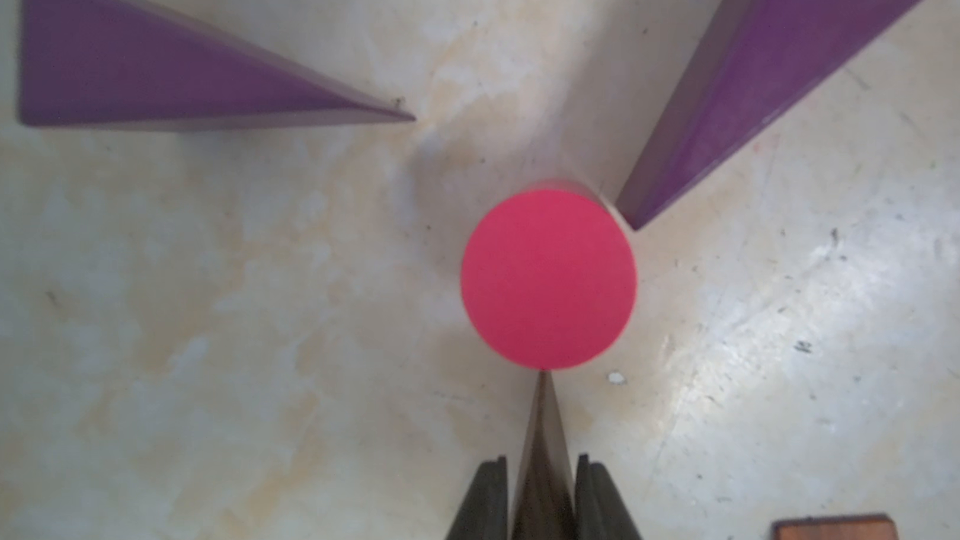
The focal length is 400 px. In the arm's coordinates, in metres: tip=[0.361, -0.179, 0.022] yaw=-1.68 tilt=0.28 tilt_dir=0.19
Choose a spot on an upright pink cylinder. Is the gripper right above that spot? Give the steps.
Upright pink cylinder: pixel (548, 274)
Where the gripper would land: (530, 473)
Error right in the image ≈ 0.005 m
Error up in the image ≈ 0.052 m
Image right, in the arm's axes = (cos(yaw), sin(yaw)) = (cos(-1.68), sin(-1.68)) = (-0.109, -0.994)
Image up, in the arm's axes = (-sin(yaw), cos(yaw)) = (0.994, -0.109)
Move = error right * image right + error up * image up = 0.005 * (-0.109, -0.994) + 0.052 * (0.994, -0.109) = (0.051, -0.011) m
Goal = tip + move = (0.361, -0.179) + (0.051, -0.011) = (0.412, -0.190) m
Length of the move = sqrt(0.051^2 + (-0.011)^2) = 0.052 m
Lined up (within 0.02 m)? 0.052 >= 0.02, so no
